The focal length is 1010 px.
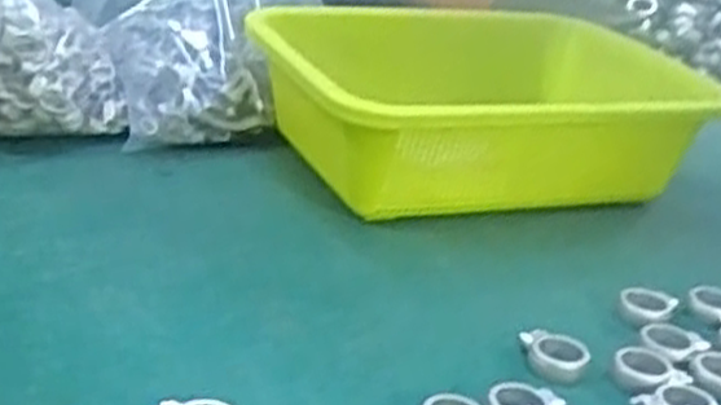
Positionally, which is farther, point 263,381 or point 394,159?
point 394,159

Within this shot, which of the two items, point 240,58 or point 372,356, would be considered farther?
point 240,58

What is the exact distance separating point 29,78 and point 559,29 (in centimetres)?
35.6

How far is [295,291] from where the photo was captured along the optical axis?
47.7 centimetres

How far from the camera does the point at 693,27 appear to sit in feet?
3.007

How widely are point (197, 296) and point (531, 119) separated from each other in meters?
0.206

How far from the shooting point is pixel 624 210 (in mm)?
630

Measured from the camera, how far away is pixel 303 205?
0.586 m

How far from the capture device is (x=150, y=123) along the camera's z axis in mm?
613

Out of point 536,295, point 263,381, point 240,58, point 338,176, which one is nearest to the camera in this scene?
point 263,381

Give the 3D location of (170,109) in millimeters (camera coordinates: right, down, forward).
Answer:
(-117, -57, 618)

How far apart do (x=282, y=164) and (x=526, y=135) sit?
164 mm

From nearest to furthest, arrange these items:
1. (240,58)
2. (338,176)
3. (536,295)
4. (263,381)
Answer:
(263,381), (536,295), (338,176), (240,58)

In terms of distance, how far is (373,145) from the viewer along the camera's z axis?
20.60 inches

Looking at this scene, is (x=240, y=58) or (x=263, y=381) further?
(x=240, y=58)

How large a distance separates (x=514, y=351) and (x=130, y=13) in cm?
39.0

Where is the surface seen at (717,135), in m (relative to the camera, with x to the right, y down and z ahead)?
(0.268, -0.050, 0.770)

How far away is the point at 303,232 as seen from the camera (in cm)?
55.0

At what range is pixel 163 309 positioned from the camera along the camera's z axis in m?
0.445

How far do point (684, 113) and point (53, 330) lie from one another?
1.198 feet

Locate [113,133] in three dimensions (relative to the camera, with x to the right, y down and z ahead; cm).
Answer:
(-15.1, -4.2, 61.4)

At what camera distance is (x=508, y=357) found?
0.447m

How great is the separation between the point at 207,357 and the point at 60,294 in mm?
78
